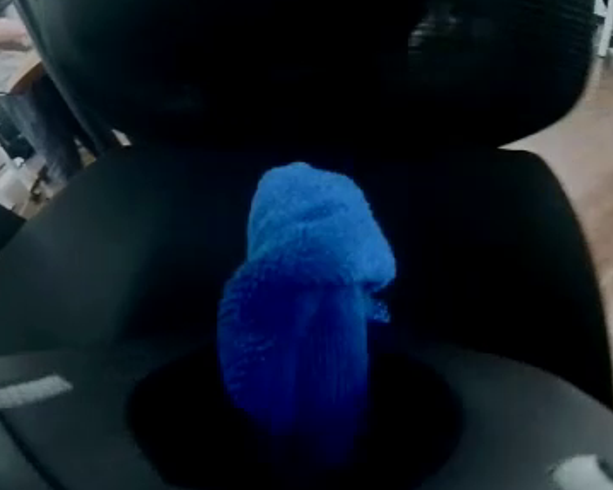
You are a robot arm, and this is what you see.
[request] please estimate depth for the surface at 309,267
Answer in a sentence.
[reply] The distance between the lens and the surface at 309,267 is 7.5 centimetres.
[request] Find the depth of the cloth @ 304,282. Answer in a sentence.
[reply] Along the camera's viewing axis, the cloth @ 304,282 is 7.5 centimetres out.
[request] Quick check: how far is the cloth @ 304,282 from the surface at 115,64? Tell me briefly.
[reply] Straight-line distance, the cloth @ 304,282 to the surface at 115,64: 25.3 centimetres.
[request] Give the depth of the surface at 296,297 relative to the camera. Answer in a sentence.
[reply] The range from the camera to the surface at 296,297 is 7.5 centimetres.
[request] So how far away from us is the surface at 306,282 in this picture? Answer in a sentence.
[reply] The surface at 306,282 lies at roughly 7.5 centimetres from the camera.
